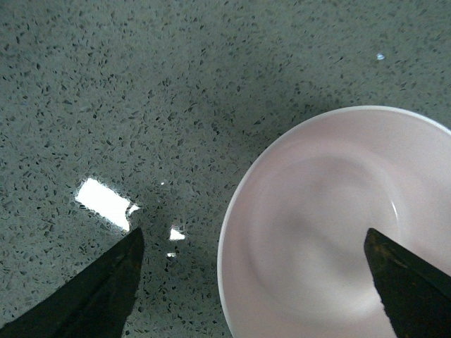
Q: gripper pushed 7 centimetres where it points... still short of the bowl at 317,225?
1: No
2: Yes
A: 1
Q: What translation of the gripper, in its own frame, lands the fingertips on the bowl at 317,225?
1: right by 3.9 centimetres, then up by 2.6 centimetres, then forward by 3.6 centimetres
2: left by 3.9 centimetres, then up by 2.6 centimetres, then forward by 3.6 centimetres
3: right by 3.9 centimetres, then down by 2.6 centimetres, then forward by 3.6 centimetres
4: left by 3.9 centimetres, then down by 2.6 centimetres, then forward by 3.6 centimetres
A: 3
